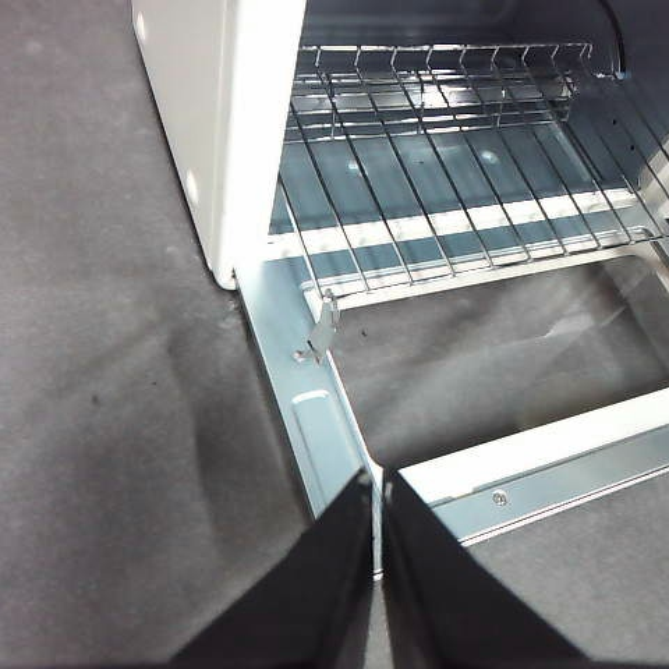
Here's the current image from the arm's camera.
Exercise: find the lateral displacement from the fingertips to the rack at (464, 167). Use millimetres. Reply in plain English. To be in line with the rack at (464, 167), the fingertips should slide 62 mm right.
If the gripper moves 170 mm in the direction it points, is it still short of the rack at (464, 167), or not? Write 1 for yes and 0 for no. 1
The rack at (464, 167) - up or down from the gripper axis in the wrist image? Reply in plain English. In the camera picture, the vertical way to aim at the rack at (464, 167) is up.
